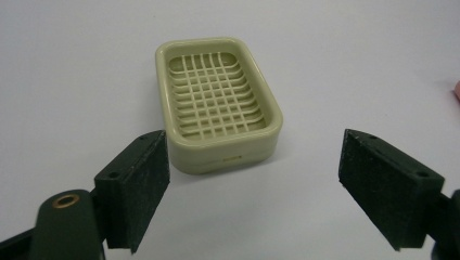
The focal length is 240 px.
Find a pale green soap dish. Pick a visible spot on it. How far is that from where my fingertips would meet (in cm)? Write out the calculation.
Where the fingertips would meet: at (251, 143), depth ≈ 11.2 cm
Pale green soap dish: at (222, 115), depth ≈ 18.9 cm
Forward = object depth − fingertip depth = 18.9 − 11.2 = 7.7 cm
Right of the fingertips ≈ -1.5 cm
Down from the fingertips ≈ -1.8 cm
Distance = √(forward² + right² + down²) = √(7.7² + (-1.5)² + (-1.8)²) = 8.0 cm
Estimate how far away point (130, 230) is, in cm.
6.8
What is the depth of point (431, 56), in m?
0.29
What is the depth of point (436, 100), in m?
0.24
